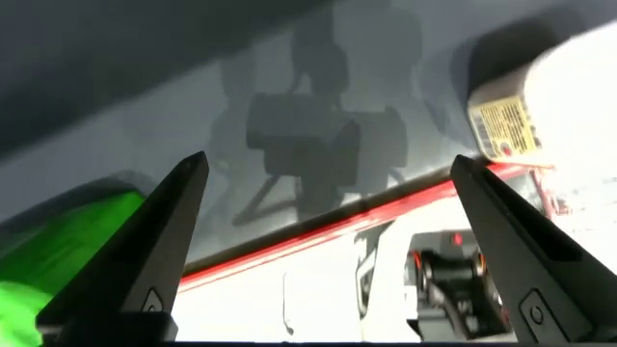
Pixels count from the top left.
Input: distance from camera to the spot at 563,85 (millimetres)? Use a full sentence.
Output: Along the camera's viewing axis, the spot at 563,85 is 131mm out.
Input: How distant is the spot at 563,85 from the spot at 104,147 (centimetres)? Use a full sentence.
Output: The distance from the spot at 104,147 to the spot at 563,85 is 29.8cm.
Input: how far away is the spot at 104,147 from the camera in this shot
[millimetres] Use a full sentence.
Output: From the lens, the spot at 104,147 is about 253mm away.
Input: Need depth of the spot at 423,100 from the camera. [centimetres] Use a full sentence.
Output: Looking through the camera, the spot at 423,100 is about 21.9cm away.
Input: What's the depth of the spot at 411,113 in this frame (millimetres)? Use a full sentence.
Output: The spot at 411,113 has a depth from the camera of 221mm.
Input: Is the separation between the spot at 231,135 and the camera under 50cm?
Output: Yep
